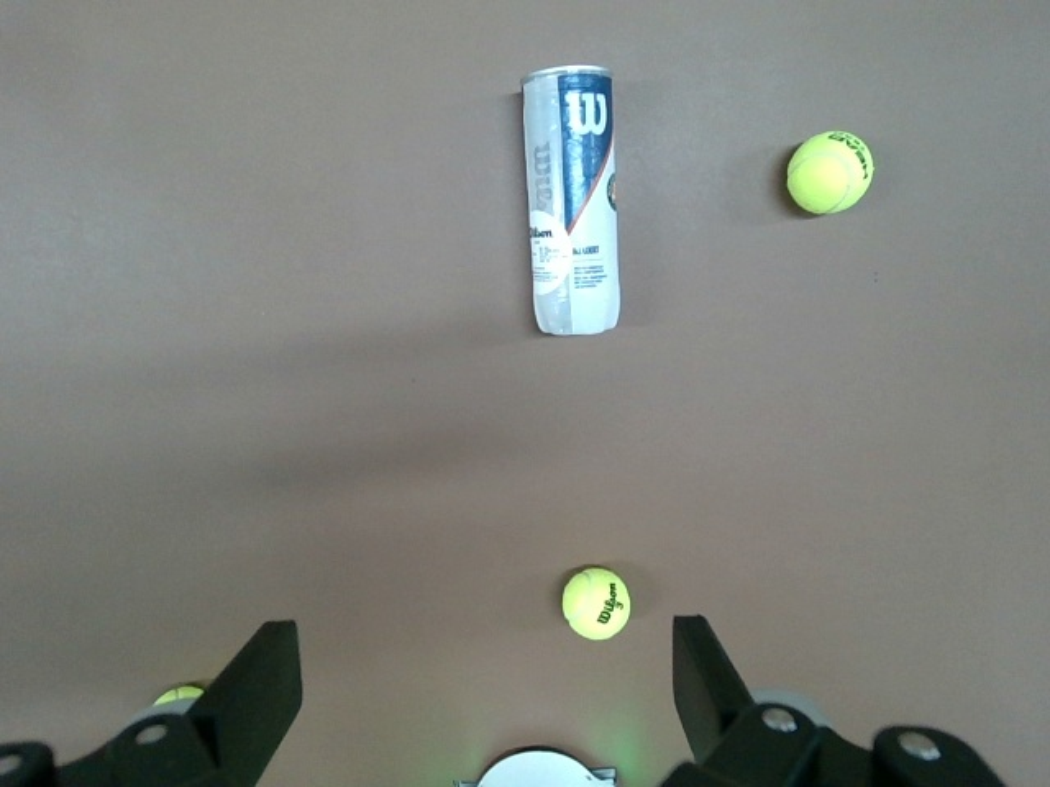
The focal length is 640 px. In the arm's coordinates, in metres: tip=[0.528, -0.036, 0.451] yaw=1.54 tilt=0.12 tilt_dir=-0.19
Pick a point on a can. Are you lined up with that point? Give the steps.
Can: at (566, 99)
Where the gripper would land: (521, 345)
Offset right in the picture: about 0.041 m
Offset up in the picture: about 0.203 m
Picture right, in the arm's axes = (cos(yaw), sin(yaw)) = (cos(1.54), sin(1.54)) = (0.031, 1.000)
Picture up, in the arm's axes = (-sin(yaw), cos(yaw)) = (-1.000, 0.031)
Move = offset right * picture right + offset up * picture up = 0.041 * (0.031, 1.000) + 0.203 * (-1.000, 0.031) = (-0.202, 0.047) m
Target = tip + move = (0.528, -0.036) + (-0.202, 0.047) = (0.326, 0.011) m
Distance to move = sqrt((-0.202)^2 + 0.047^2) = 0.207 m
Lined up (within 0.02 m)? 0.207 >= 0.02, so no
